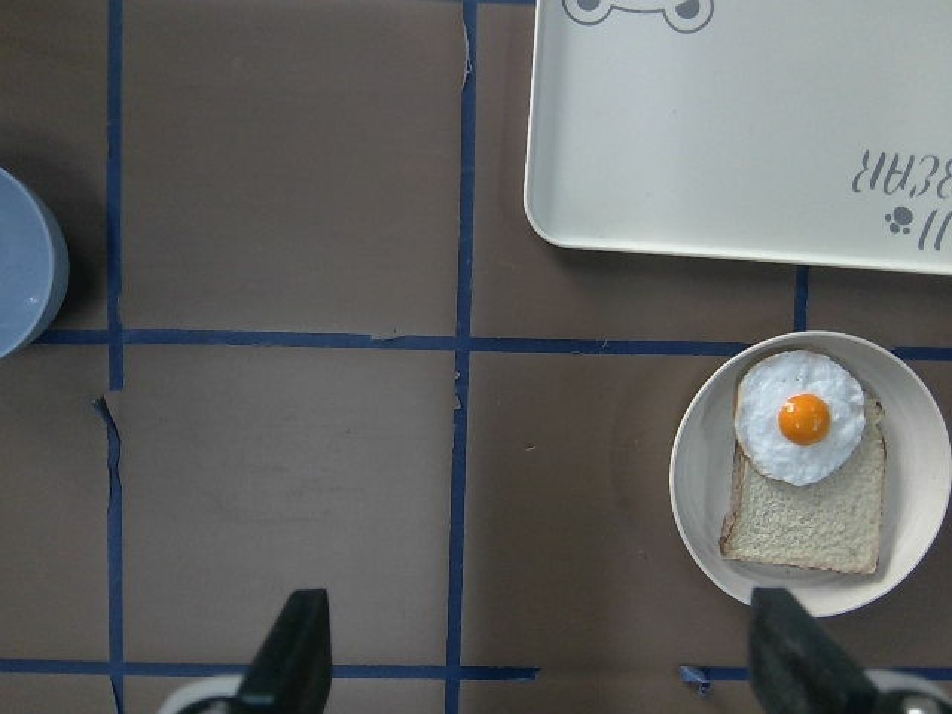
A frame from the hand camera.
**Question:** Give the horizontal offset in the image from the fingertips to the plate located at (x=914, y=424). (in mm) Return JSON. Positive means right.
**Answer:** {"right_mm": 285}

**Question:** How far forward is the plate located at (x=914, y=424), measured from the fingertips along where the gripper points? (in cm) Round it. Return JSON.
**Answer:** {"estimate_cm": 32}

